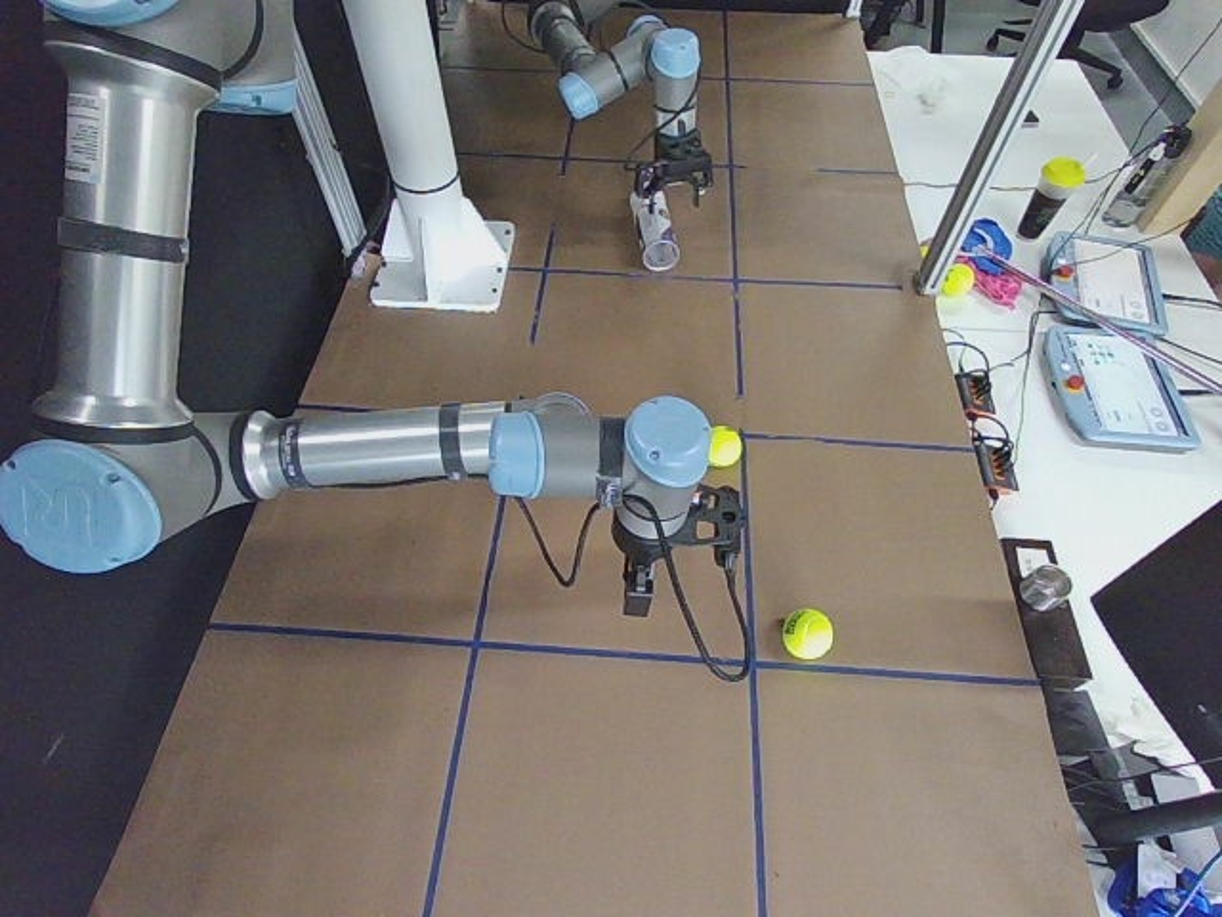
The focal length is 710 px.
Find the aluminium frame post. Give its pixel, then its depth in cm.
(1005, 128), 113.6 cm
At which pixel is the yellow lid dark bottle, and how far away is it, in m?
(1056, 180), 1.568 m
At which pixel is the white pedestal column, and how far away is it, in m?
(436, 253), 1.369 m
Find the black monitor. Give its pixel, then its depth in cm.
(1169, 604), 87.4 cm
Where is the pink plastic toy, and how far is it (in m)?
(991, 283), 1.573 m
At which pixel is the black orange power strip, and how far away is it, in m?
(997, 465), 1.281 m
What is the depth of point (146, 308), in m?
0.571
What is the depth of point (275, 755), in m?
0.936
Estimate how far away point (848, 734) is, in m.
0.951
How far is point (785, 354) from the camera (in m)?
1.347
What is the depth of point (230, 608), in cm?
105.0
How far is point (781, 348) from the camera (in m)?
1.357
